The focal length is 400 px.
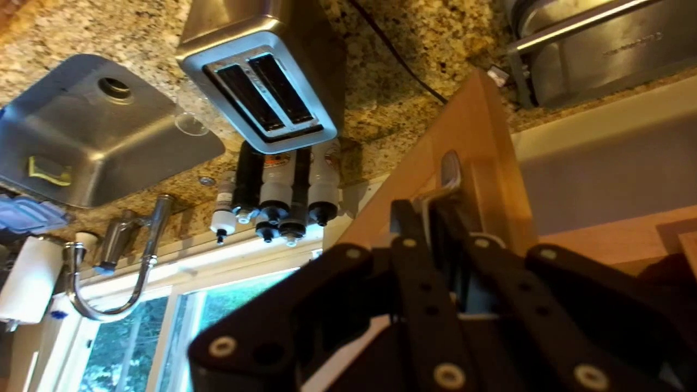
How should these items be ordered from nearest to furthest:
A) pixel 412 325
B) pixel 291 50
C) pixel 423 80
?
pixel 412 325, pixel 291 50, pixel 423 80

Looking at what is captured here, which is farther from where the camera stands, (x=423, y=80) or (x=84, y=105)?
(x=84, y=105)

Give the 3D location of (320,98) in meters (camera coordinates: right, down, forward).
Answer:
(-0.049, -0.158, 0.643)

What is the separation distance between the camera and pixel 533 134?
0.834 meters

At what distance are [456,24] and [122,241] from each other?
119.7 cm

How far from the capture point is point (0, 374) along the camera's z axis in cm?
148.9

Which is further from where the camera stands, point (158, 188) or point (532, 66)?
point (158, 188)

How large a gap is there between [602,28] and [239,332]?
68.3 centimetres

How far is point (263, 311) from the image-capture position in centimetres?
9.5

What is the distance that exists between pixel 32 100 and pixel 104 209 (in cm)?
37.1

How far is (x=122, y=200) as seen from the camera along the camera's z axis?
126.8 centimetres

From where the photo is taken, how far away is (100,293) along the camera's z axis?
139.7cm

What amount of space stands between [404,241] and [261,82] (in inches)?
21.81

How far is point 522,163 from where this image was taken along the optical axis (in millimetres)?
821

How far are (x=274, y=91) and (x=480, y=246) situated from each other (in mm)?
588

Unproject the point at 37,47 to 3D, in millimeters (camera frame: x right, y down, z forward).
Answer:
(-613, -292, 783)

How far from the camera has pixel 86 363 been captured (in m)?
1.512

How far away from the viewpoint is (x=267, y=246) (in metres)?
1.108

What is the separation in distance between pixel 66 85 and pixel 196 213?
0.500 meters

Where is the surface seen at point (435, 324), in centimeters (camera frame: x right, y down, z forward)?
(1.8, 2.7, 8.4)

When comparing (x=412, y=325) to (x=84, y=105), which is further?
(x=84, y=105)

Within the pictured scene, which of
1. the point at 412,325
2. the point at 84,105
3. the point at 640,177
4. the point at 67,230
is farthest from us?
the point at 67,230

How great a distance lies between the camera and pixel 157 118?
3.956 ft
